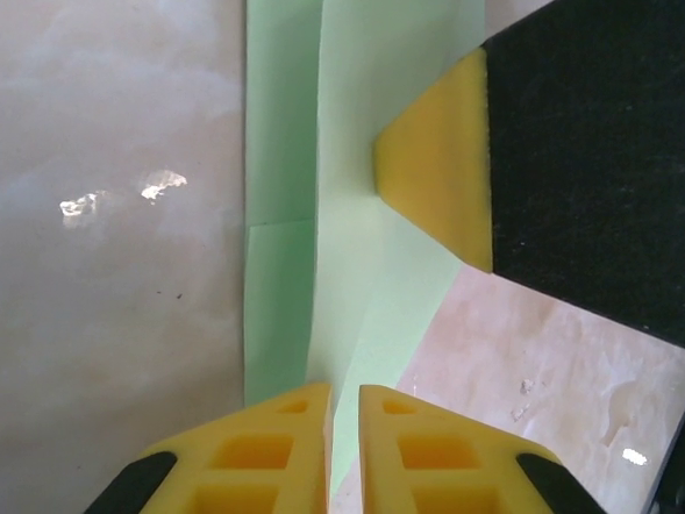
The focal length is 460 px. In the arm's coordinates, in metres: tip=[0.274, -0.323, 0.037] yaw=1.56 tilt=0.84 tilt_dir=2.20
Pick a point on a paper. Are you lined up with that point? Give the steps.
Paper: at (365, 261)
Spot straight below the gripper: (288, 381)
Offset right in the picture ≈ 0.023 m
Offset up in the picture ≈ 0.028 m
Picture right, in the arm's axes = (cos(yaw), sin(yaw)) = (cos(1.56), sin(1.56)) = (0.011, 1.000)
Picture up, in the arm's axes = (-sin(yaw), cos(yaw)) = (-1.000, 0.011)
Move = offset right * picture right + offset up * picture up = 0.023 * (0.011, 1.000) + 0.028 * (-1.000, 0.011) = (-0.028, 0.023) m
Target = tip + move = (0.274, -0.323) + (-0.028, 0.023) = (0.246, -0.300) m
Length of the move = sqrt((-0.028)^2 + 0.023^2) = 0.036 m
Lined up (within 0.02 m)? 0.036 >= 0.02, so no
